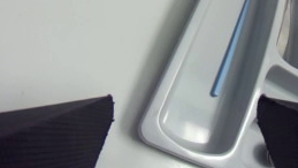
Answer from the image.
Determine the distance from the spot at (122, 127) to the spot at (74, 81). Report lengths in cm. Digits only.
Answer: 6.2
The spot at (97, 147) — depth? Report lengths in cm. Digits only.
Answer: 10.1
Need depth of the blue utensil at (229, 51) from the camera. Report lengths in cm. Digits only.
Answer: 28.2
